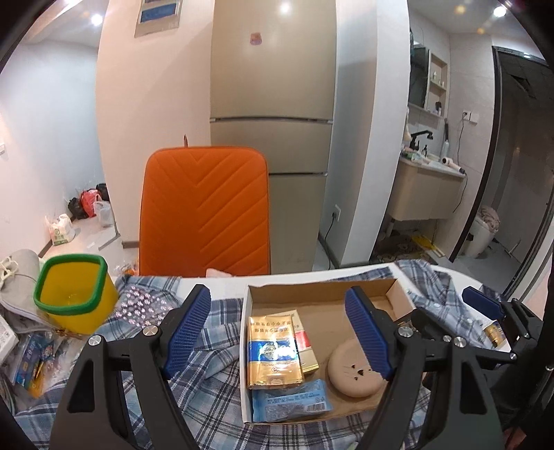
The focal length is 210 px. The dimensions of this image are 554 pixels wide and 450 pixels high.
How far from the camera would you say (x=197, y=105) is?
108.0cm

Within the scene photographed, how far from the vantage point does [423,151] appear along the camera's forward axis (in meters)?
1.41

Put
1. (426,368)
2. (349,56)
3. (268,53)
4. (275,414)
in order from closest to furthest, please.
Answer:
(426,368) < (275,414) < (268,53) < (349,56)

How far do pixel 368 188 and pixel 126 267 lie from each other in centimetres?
175.9

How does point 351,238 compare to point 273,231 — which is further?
point 351,238

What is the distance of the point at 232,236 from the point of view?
0.51 meters

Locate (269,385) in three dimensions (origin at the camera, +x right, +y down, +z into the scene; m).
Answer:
(-0.006, 0.152, 0.169)

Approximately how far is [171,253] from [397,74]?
51.39 inches

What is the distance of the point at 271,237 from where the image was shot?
1081 mm

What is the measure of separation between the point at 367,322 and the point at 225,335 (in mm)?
225

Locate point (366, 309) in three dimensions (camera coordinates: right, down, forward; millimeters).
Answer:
(43, 37, 89)

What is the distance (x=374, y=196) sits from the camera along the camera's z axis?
113.6cm

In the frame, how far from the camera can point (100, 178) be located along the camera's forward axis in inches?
86.35

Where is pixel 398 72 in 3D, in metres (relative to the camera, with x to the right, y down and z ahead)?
(0.647, -0.837, 0.748)

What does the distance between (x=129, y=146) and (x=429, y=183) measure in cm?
203.8

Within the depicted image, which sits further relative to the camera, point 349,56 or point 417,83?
point 417,83

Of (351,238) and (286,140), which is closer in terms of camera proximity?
(286,140)

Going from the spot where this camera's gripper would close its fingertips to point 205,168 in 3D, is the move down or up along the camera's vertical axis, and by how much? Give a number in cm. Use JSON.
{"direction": "up", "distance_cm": 18.2}

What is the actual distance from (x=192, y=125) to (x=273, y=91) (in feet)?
2.24

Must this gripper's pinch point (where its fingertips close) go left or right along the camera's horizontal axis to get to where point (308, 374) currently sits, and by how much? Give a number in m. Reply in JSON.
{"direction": "right", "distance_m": 0.039}

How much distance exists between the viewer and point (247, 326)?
0.24 meters

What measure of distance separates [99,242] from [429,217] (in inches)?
113.23

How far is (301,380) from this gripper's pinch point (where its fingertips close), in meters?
0.13

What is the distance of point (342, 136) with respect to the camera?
1215 millimetres

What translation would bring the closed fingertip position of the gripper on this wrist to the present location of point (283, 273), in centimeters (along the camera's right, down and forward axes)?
(4.6, 21.6, 111.2)

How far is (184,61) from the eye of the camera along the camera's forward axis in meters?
0.89

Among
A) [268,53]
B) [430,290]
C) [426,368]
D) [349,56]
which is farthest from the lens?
[349,56]
